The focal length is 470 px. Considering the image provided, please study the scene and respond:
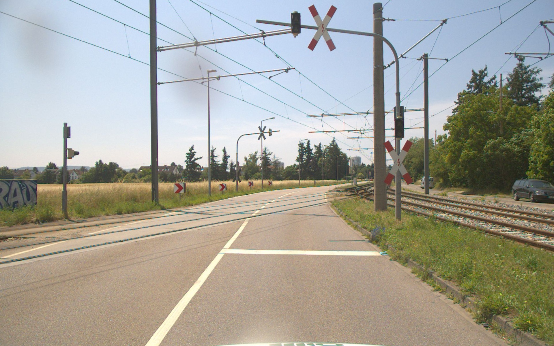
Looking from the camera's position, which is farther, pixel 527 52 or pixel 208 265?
pixel 527 52

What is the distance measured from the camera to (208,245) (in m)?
10.0

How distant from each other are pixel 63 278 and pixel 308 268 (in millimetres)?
3728

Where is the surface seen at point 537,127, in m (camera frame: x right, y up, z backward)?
(22.14, 3.56, -40.22)

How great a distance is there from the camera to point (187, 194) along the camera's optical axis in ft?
99.9

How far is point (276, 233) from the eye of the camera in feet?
40.1

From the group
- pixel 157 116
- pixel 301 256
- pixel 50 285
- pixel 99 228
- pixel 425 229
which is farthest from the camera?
pixel 157 116

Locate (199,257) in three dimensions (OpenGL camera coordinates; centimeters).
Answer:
(-151, -152, -855)

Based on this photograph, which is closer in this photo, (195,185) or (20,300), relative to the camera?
(20,300)

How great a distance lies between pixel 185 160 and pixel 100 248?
1579 cm

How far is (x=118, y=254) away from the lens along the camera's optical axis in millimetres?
8636

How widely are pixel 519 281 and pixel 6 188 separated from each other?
1696 cm

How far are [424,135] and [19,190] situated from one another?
34906 millimetres

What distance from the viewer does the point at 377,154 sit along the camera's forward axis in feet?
56.0

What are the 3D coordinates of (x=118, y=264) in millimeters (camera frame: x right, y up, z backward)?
(-2712, -1498, -7738)

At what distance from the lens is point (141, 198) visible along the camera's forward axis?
76.9ft

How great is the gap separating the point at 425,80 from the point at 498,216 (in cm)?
2763

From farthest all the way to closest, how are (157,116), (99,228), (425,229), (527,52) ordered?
(157,116)
(527,52)
(99,228)
(425,229)

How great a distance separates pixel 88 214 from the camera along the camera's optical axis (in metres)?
17.6

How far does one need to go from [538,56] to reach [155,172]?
1713 cm

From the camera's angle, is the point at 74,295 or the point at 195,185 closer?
the point at 74,295

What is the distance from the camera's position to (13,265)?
7.77 meters

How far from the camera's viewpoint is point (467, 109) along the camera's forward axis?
47.7 meters
